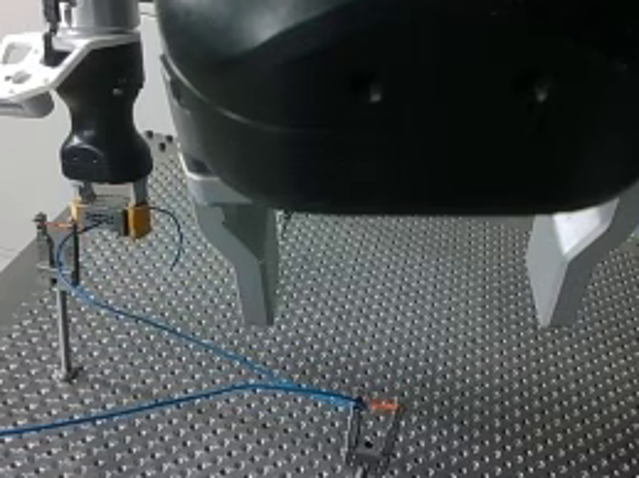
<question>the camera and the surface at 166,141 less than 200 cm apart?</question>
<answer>yes</answer>
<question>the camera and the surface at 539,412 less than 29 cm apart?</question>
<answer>no</answer>
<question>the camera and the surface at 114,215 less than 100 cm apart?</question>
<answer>yes</answer>
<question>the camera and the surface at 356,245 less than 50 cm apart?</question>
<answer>no</answer>
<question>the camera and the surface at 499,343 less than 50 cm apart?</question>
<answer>no</answer>
